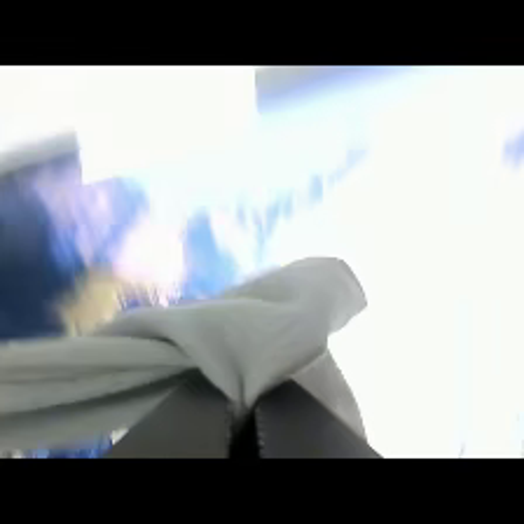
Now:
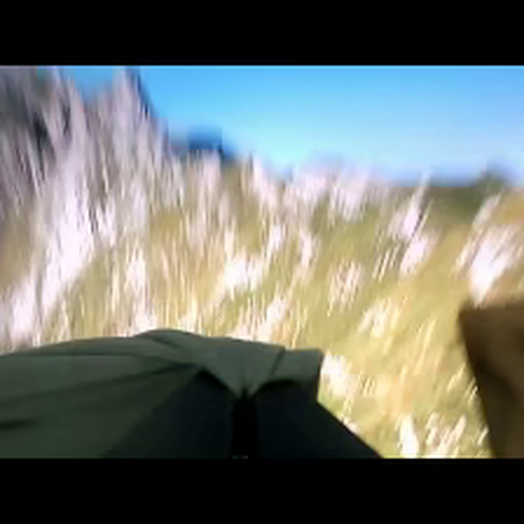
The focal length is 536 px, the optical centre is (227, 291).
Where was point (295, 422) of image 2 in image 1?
on the gripper
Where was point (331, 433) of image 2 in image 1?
on the gripper
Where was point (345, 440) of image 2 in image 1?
on the gripper
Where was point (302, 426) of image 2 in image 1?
on the gripper
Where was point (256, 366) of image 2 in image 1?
on the gripper
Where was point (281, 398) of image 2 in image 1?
on the gripper
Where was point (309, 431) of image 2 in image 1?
on the gripper
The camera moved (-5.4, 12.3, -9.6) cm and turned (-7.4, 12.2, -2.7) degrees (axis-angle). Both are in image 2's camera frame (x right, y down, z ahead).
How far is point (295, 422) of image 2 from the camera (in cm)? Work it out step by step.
In image 1: it moves with the camera, so can't triangulate
Depth: about 11.2 cm
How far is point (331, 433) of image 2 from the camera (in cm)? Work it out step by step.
In image 1: it moves with the camera, so can't triangulate
Depth: about 10.6 cm
